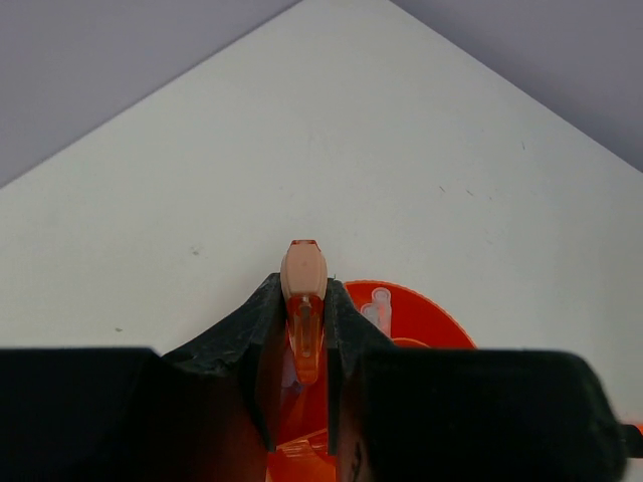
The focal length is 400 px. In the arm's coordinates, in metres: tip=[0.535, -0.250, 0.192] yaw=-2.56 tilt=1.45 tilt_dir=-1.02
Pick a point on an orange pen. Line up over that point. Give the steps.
Orange pen: pixel (304, 273)
Spot straight below the gripper: (305, 288)
Error right in the image ≈ -0.006 m
Error up in the image ≈ -0.005 m, ignoring height (the point only appears above the landing spot because of the viewpoint)
Image right, in the arm's axes = (cos(yaw), sin(yaw)) = (cos(-2.56), sin(-2.56)) = (-0.836, -0.549)
Image up, in the arm's axes = (-sin(yaw), cos(yaw)) = (0.549, -0.836)
Move = error right × image right + error up × image up = -0.006 × (-0.836, -0.549) + (-0.005) × (0.549, -0.836) = (0.002, 0.007) m
New position = tip + move = (0.535, -0.250) + (0.002, 0.007) = (0.537, -0.243) m
Distance to move = √(0.002² + 0.007²) = 0.007 m
Lined up before moving (within 0.02 m)? 0.007 < 0.02, so yes
